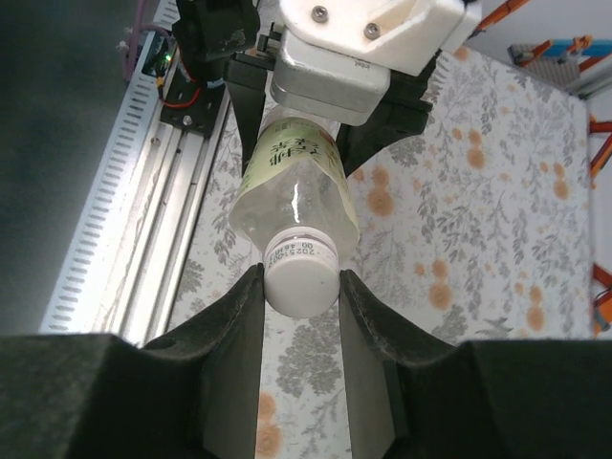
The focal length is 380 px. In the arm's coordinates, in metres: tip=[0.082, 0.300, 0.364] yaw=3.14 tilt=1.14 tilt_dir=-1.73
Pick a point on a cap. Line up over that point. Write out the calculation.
Cap: at (298, 291)
Where the gripper would land: (303, 276)
Error right in the picture ~ -0.002 m
Error up in the picture ~ -0.005 m
Picture right, in the arm's axes = (cos(yaw), sin(yaw)) = (cos(3.14), sin(3.14)) = (-1.000, 0.002)
Picture up, in the arm's axes = (-sin(yaw), cos(yaw)) = (-0.002, -1.000)
Move = error right * picture right + error up * picture up = -0.002 * (-1.000, 0.002) + (-0.005) * (-0.002, -1.000) = (0.002, 0.005) m
Goal = tip + move = (0.082, 0.300) + (0.002, 0.005) = (0.084, 0.305) m
Length of the move = sqrt(0.002**2 + 0.005**2) = 0.005 m
Lined up before moving (within 0.02 m)? 0.005 < 0.02, so yes
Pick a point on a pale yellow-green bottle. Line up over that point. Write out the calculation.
Pale yellow-green bottle: at (292, 197)
Where the gripper would land: (303, 276)
Error right in the picture ~ -0.001 m
Error up in the picture ~ 0.037 m
Picture right, in the arm's axes = (cos(yaw), sin(yaw)) = (cos(3.14), sin(3.14)) = (-1.000, 0.002)
Picture up, in the arm's axes = (-sin(yaw), cos(yaw)) = (-0.002, -1.000)
Move = error right * picture right + error up * picture up = -0.001 * (-1.000, 0.002) + 0.037 * (-0.002, -1.000) = (0.001, -0.037) m
Goal = tip + move = (0.082, 0.300) + (0.001, -0.037) = (0.083, 0.263) m
Length of the move = sqrt(0.001**2 + (-0.037)**2) = 0.037 m
Lined up before moving (within 0.02 m)? 0.037 >= 0.02, so no
